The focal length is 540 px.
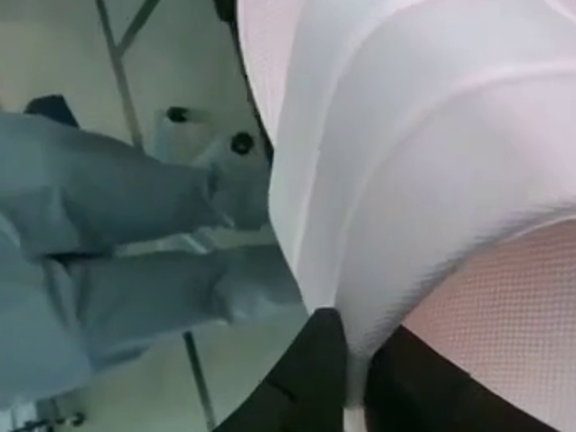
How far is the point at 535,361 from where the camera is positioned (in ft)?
0.450

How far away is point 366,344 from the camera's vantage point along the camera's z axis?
8.7 centimetres

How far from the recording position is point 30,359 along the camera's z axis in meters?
0.627

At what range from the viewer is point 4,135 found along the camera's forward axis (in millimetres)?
641

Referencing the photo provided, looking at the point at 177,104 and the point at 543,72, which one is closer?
the point at 543,72

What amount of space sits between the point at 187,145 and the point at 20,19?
6.130 ft

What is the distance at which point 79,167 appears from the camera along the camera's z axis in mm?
688

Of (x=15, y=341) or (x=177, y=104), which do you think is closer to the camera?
(x=15, y=341)

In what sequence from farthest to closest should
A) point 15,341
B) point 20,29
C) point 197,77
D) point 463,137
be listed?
point 20,29 → point 197,77 → point 15,341 → point 463,137

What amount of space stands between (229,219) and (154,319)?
25.4cm

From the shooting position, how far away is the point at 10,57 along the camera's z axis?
3339mm

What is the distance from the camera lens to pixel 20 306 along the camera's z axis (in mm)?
618

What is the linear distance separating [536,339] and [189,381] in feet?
6.720

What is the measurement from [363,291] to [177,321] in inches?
27.35

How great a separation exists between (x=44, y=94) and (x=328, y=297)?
3.218 m

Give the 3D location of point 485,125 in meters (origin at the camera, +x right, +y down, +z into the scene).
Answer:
(0.033, -0.015, 0.091)

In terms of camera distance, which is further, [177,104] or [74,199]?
[177,104]

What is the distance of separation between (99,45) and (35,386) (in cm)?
209.6

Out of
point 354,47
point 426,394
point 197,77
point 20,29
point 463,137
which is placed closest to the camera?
point 426,394

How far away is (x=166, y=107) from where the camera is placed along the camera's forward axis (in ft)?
6.752

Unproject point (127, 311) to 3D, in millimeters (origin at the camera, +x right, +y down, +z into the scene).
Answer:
(-206, 123, 706)

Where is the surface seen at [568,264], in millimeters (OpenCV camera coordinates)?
(68, 12, 128)

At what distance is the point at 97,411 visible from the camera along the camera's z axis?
273.7cm
